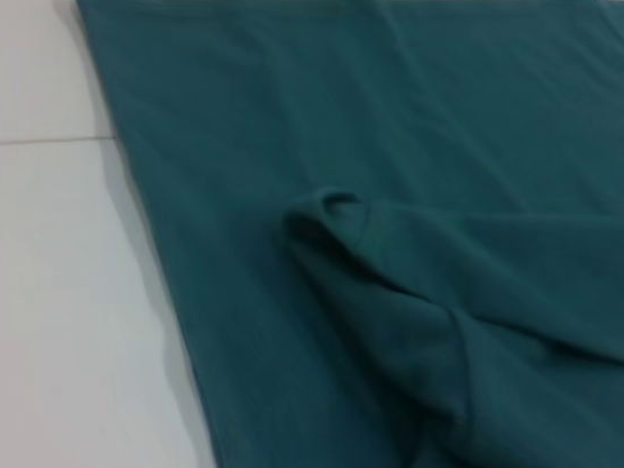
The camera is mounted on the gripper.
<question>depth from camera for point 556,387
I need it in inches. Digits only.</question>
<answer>9.7</answer>
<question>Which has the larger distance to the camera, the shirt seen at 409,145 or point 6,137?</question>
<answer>shirt seen at 409,145</answer>
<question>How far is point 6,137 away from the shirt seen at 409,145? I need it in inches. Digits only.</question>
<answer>7.3</answer>
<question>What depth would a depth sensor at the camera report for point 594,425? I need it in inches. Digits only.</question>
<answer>9.4</answer>
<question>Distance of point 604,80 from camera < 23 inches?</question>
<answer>Yes</answer>
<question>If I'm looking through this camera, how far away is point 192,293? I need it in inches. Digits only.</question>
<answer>10.0</answer>
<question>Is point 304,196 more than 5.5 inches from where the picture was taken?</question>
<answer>Yes</answer>
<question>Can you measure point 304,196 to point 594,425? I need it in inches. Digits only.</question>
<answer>5.6</answer>
